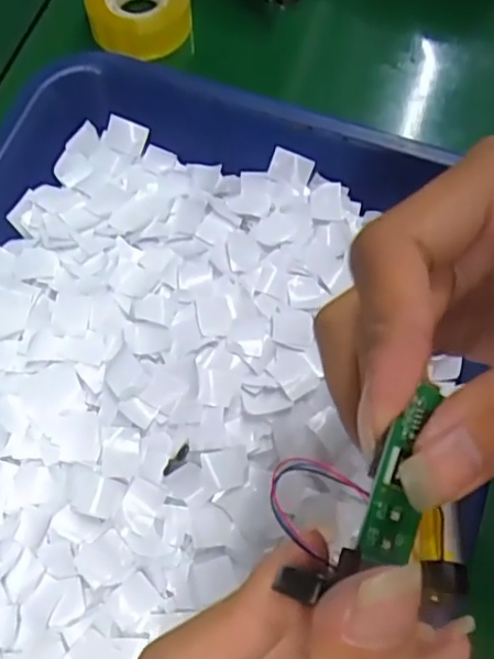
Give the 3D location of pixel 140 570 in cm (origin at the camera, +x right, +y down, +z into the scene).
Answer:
(-4.2, 9.5, 23.6)

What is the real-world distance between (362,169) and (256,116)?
57 mm

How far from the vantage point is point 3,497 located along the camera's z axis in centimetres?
24.7

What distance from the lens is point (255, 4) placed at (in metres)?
0.370

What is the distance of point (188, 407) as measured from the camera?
247 mm

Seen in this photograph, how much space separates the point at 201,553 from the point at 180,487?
0.027 metres

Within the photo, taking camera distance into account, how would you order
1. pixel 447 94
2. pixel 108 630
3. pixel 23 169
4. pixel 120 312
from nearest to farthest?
pixel 108 630, pixel 120 312, pixel 23 169, pixel 447 94

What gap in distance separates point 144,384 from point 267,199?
0.115 meters

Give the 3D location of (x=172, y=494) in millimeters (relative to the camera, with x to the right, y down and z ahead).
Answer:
(-30, 66, 242)

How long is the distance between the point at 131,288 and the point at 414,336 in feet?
0.530

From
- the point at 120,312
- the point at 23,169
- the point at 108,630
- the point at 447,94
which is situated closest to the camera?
the point at 108,630

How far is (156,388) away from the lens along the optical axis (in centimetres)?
24.8

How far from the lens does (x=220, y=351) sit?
258 mm

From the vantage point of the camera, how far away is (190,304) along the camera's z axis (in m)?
0.263

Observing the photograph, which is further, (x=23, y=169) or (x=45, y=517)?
(x=23, y=169)

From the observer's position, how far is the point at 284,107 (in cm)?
29.9

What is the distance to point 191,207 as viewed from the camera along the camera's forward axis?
0.301 metres

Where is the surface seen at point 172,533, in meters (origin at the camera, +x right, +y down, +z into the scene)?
(-0.029, 0.080, 0.237)

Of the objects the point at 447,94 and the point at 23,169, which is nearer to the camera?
the point at 23,169

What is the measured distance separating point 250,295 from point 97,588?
0.136m

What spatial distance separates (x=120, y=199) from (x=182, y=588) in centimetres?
18.0

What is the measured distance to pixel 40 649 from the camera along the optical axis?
0.228m

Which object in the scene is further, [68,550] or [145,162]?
[145,162]
